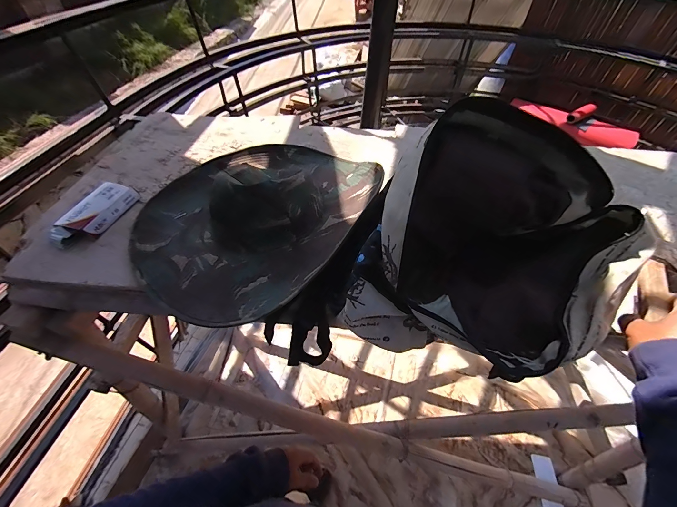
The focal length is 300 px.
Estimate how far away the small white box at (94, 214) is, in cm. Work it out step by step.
Endpoints: (59, 246), (131, 187)
True size ≈ 16.7 cm
Size in the image = √((131 - 59)² + (246 - 187)²) = 93 px
Depth = focal length · true size / size in the image = 300 · 16.7 / 93 = 53.9 cm
